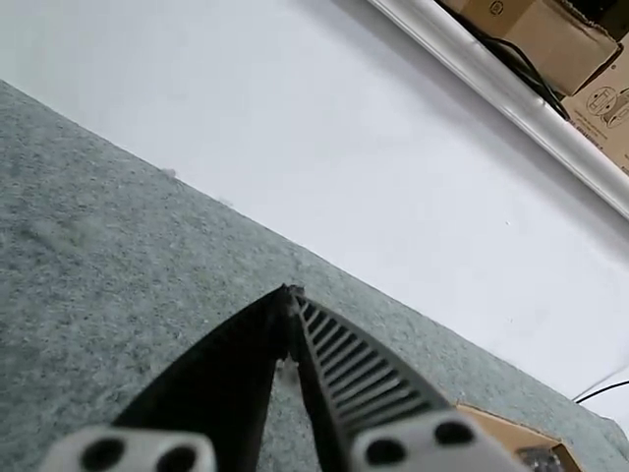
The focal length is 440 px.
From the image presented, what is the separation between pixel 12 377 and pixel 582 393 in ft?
2.38

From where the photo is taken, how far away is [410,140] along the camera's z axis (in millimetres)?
443

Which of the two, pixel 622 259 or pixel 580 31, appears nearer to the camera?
pixel 580 31

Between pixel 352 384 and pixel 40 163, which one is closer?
pixel 352 384

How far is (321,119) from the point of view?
425 millimetres

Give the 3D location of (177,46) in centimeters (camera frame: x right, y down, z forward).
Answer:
(-11.9, -16.4, 38.3)

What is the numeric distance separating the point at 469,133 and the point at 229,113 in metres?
0.24

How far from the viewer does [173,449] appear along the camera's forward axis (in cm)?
7.0

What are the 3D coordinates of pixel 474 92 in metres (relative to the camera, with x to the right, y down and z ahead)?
(0.151, -0.138, 0.424)

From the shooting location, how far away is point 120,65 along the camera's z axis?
38.5 cm

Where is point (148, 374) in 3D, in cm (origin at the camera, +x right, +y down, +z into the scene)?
(-9.3, 7.6, 24.8)

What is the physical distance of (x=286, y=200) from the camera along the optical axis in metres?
0.46

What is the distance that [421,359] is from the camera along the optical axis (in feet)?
1.52

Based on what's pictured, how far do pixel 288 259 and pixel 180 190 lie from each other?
0.411 feet

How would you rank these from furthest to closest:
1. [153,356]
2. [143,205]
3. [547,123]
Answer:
[547,123] → [143,205] → [153,356]

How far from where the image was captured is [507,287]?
1.801ft

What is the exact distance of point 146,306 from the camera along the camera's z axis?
0.29 m

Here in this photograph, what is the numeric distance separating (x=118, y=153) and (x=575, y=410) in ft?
2.24

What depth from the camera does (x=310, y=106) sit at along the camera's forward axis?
418 mm

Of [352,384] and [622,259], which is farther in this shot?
[622,259]

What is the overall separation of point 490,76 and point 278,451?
0.35 metres

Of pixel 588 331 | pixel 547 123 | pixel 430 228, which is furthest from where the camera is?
pixel 588 331

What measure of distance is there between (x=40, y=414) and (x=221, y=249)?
209mm
